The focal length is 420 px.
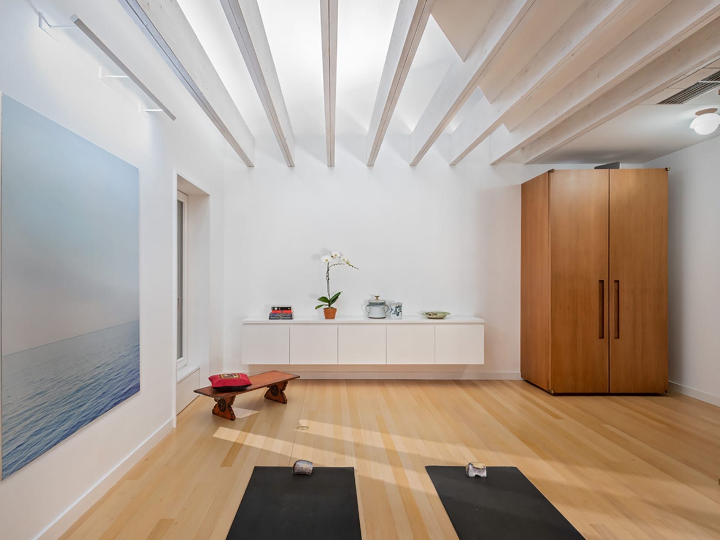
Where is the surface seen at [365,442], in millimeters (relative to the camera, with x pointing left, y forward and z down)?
(-45, 3109, 1273)

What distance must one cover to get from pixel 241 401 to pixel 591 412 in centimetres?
331

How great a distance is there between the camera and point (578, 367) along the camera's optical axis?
437 cm

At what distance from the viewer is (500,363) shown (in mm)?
5085

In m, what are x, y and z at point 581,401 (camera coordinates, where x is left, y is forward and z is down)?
(-2.22, 4.19, 1.32)

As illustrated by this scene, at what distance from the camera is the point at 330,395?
14.3 ft

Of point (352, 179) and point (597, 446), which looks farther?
point (352, 179)

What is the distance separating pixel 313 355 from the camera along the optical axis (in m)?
4.69

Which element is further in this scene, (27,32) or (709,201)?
(709,201)

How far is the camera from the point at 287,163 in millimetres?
4939

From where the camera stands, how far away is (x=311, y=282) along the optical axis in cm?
506

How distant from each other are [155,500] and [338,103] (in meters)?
4.01

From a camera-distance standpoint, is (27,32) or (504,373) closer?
(27,32)

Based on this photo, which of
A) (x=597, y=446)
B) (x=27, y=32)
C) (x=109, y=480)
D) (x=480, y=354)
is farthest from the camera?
(x=480, y=354)

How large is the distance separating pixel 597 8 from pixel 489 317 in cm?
351

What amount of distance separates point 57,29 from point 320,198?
10.6ft

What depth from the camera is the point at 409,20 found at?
2143 millimetres

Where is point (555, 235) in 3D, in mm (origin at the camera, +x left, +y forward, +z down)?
(-2053, 4384, -360)

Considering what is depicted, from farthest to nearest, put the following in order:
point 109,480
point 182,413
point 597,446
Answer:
point 182,413
point 597,446
point 109,480

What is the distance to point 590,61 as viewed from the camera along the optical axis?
2877mm

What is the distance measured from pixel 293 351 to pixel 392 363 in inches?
44.0

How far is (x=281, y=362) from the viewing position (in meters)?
4.68

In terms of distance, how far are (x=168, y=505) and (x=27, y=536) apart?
2.04 feet
